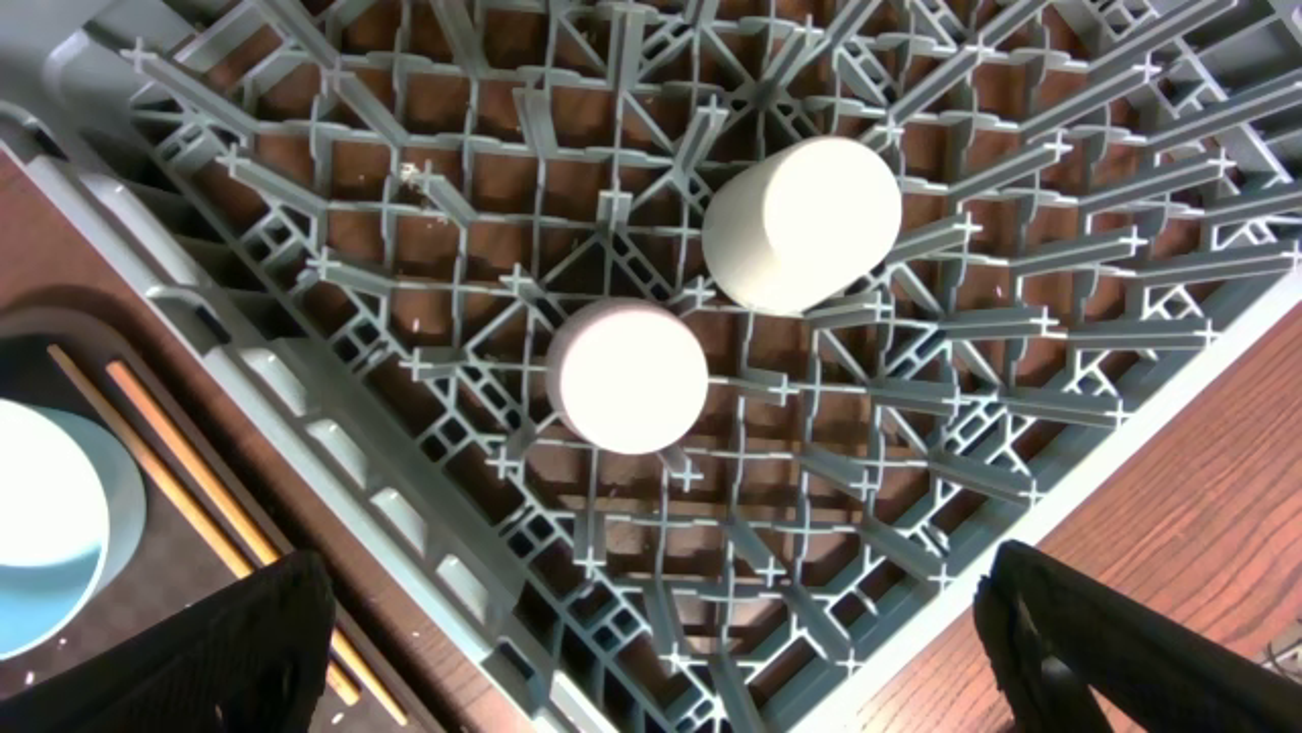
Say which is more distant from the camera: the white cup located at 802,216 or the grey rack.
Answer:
The grey rack
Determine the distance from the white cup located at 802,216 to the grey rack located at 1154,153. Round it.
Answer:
10 inches
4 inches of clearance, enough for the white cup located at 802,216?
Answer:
Yes
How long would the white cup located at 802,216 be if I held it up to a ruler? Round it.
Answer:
4 inches
